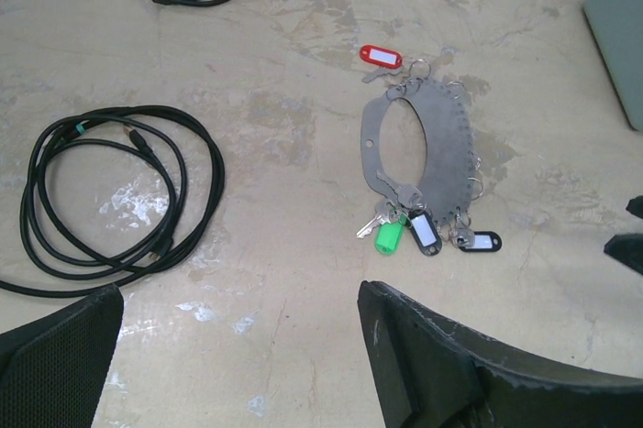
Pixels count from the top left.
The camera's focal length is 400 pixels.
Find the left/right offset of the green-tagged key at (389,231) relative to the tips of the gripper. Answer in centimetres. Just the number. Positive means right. 12.9
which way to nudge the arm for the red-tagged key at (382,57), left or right right
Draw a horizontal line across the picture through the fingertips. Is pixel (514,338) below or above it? Below
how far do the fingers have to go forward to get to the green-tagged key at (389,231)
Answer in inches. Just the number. 6.8
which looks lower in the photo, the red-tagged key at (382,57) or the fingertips The fingertips
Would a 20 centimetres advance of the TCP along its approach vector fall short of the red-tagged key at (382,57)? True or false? True
